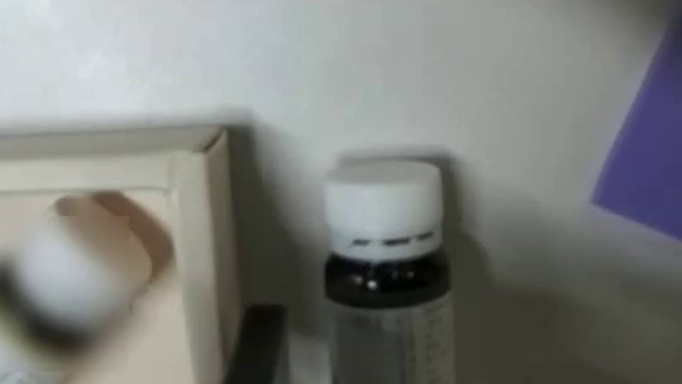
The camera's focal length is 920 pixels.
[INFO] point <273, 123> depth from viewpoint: 177 mm.
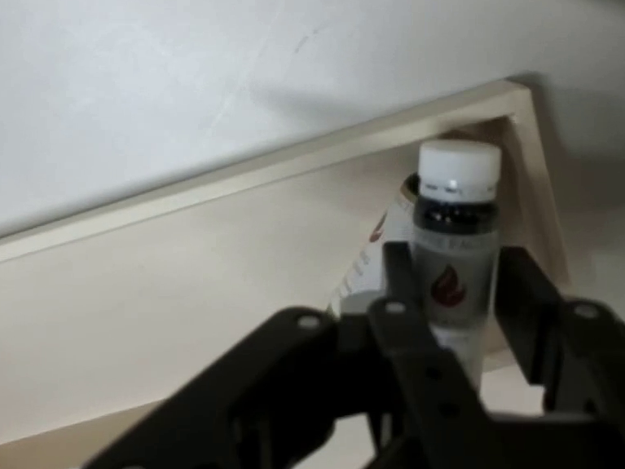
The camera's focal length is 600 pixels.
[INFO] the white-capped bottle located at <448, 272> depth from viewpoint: 162 mm.
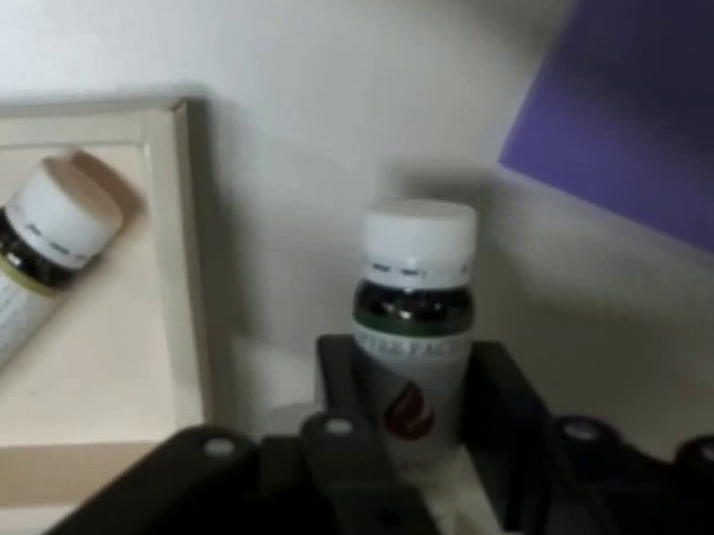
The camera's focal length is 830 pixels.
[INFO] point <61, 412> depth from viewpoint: 201 mm.
